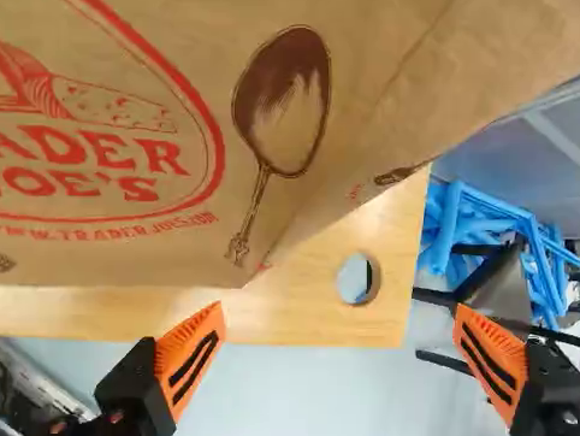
- In this picture, how far from the camera is point 207,3?
- 4 in
- Point 219,5 and point 543,312: which one is nearer to the camera?
- Point 219,5
- distance from camera to point 395,166?
- 4 in
- Report the depth value at point 365,104.
- 4 in
